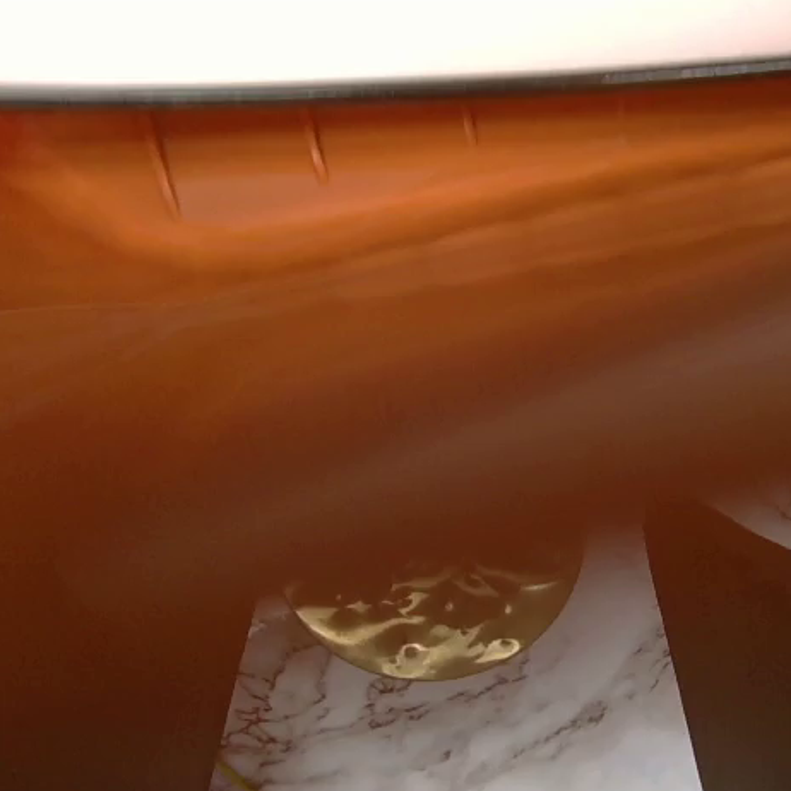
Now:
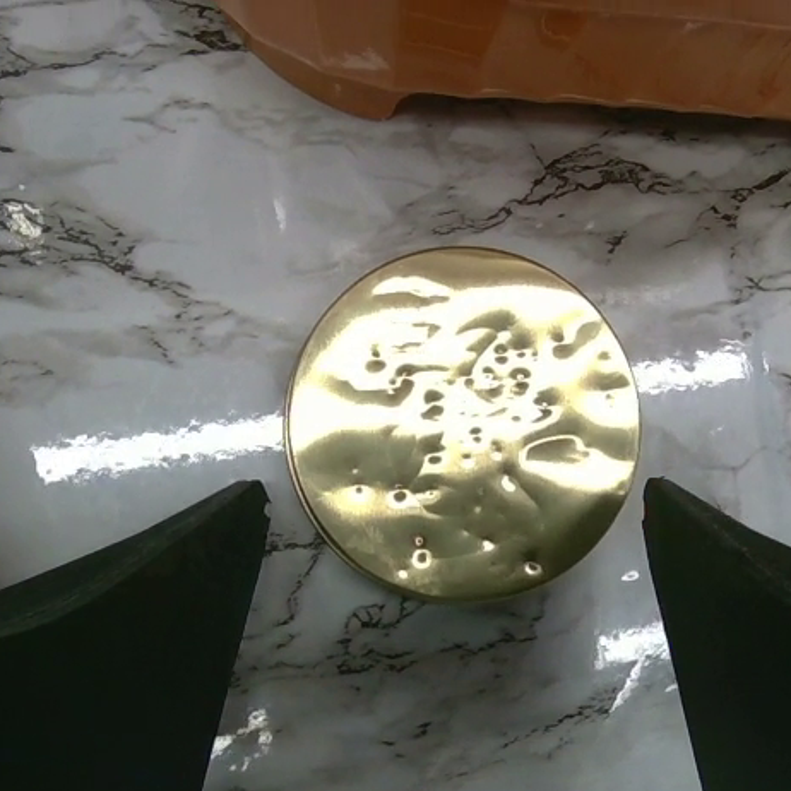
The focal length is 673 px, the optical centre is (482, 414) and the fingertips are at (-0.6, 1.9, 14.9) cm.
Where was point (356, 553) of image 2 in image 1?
[354, 659]
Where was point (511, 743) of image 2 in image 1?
[519, 754]
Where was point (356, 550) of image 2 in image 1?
[354, 657]
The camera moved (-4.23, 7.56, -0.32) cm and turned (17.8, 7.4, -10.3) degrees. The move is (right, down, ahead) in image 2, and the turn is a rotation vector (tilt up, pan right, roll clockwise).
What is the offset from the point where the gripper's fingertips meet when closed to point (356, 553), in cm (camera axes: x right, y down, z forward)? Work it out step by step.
Same point in image 1: (354, 659)
Lens distortion: small
Without the rotation = (354, 659) rotated by (-17.8, -7.4, 10.3) degrees = (153, 908)
Disparity in y = 908 - 553 = 355 px
Pixels from centre = 908 - 414 = 494 px
Depth = (focal length * move down - pixels from centre * move ahead) / disparity = (673 * 7.56 - 494 * (-0.32)) / 355 = (5087.88 - (-158.08)) / 355 = 5245.96 / 355 = 14.8 cm
Right of the camera = (x - centre x) * depth / focal length = (356 - 482) * 14.8 / 673 = -2.8 cm
Down from the camera = (y - centre y) * depth / focal length = (553 - 414) * 14.8 / 673 = 3.1 cm
From the fingertips = (right, down, depth) - fingertips = (-2.8, 3.1, 14.8) - (-0.6, 1.9, 14.9) = (-2.2, 1.2, -0.1) cm
Between the fingers? maybe
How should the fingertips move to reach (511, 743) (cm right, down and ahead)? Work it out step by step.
Same point in image 1: (519, 754)
Lens distortion: small
Without the rotation = (519, 754) rotated by (-17.8, -7.4, 10.3) degrees = (330, 1074)
Disparity in y = 1074 - 743 = 331 px
Pixels from centre = 1074 - 414 = 660 px
Depth = (focal length * move down - pixels from centre * move ahead) / disparity = (673 * 7.56 - 660 * (-0.32)) / 331 = (5087.88 - (-211.2)) / 331 = 5299.08 / 331 = 16.0 cm
Right of the camera = (x - centre x) * depth / focal length = (511 - 482) * 16.0 / 673 = 0.7 cm
Down from the camera = (y - centre y) * depth / focal length = (743 - 414) * 16.0 / 673 = 7.8 cm
From the fingertips = (right, down, depth) - fingertips = (0.7, 7.8, 16.0) - (-0.6, 1.9, 14.9) = (1.3, 5.9, 1.1) cm
Between the fingers? no
